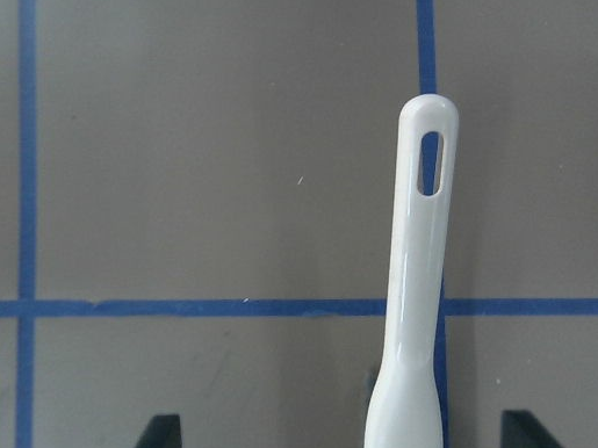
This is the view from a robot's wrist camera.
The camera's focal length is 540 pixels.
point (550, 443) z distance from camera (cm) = 12.5
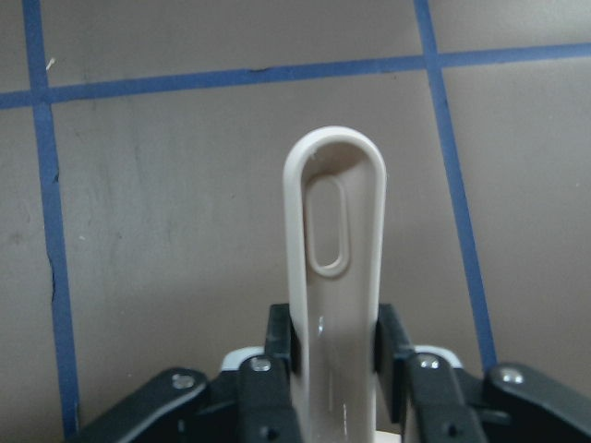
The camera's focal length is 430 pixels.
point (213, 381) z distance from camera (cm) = 11.3
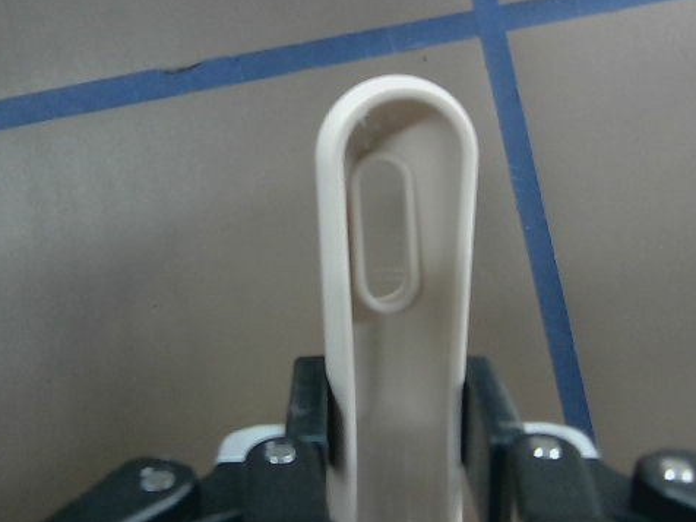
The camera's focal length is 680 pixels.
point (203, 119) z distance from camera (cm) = 23.1
